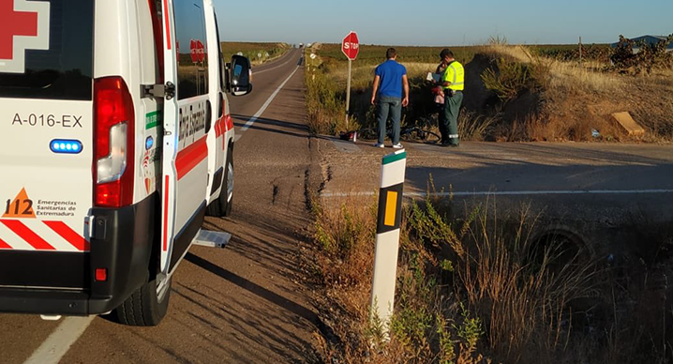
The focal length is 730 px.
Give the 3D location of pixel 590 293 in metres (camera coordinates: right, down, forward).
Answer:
(2.22, 0.97, 6.64)

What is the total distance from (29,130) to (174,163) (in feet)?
3.21

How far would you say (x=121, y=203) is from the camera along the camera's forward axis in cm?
362

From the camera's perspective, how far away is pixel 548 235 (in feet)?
26.2

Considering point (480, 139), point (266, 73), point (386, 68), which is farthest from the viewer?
point (266, 73)

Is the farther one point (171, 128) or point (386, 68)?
point (386, 68)

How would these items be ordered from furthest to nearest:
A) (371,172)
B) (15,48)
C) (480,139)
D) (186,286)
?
(480,139)
(371,172)
(186,286)
(15,48)

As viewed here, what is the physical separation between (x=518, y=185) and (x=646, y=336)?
4201 millimetres

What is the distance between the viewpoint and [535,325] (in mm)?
4987

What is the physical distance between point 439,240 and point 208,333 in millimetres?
3207

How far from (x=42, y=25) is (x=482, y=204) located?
562 centimetres

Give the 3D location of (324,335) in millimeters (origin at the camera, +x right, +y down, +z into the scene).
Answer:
(-79, 985, 4792)

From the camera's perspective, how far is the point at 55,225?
361cm

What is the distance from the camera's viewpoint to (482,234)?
283 inches

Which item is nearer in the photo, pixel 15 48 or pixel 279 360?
pixel 15 48

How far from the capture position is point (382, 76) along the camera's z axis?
1321 cm

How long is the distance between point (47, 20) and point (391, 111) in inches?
408

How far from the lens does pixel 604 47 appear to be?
2600 centimetres

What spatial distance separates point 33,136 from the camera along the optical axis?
138 inches

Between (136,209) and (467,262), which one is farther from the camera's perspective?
(467,262)

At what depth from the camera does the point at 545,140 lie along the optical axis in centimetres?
1519

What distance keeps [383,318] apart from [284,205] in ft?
14.5

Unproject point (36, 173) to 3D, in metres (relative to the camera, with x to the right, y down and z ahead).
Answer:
(-1.49, -0.04, 3.55)
